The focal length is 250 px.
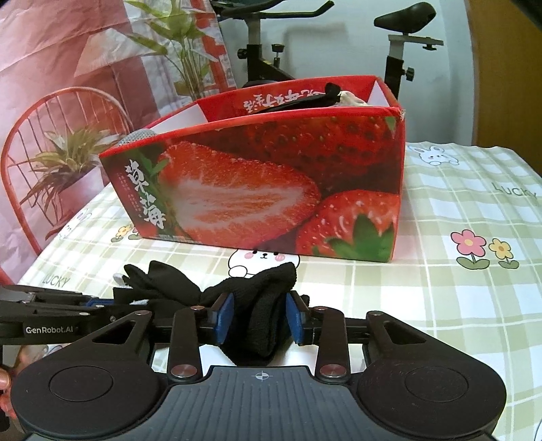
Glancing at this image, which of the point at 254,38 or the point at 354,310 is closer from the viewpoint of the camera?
the point at 354,310

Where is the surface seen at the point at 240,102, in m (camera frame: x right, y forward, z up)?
(-0.031, 0.367, 0.217)

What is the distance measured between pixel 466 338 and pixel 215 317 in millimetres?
169

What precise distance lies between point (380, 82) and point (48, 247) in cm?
65.1

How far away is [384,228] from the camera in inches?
6.89

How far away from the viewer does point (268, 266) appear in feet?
0.755

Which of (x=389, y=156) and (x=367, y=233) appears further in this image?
(x=367, y=233)

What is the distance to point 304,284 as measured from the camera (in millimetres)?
204

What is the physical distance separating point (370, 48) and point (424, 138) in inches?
19.76

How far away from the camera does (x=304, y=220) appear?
198mm

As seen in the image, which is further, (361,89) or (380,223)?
(361,89)

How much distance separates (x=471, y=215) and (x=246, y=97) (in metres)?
0.357

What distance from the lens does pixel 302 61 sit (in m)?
1.037

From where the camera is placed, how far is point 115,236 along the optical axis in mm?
348

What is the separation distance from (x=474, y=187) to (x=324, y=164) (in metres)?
0.251

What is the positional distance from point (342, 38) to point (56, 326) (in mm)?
1331

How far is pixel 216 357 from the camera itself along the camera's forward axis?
0.151 m

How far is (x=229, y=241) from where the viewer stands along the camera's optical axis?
0.823 ft

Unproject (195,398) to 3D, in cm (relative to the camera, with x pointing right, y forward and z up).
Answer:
(-1.4, 4.7, -3.6)

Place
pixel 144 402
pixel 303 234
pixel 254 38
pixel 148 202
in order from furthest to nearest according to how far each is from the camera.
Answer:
pixel 254 38 > pixel 148 202 > pixel 303 234 > pixel 144 402

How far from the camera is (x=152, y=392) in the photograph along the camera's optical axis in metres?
0.046

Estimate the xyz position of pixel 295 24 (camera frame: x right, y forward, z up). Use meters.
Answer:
(0.178, 0.905, 1.050)

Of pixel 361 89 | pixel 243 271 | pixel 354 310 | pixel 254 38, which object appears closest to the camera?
pixel 354 310
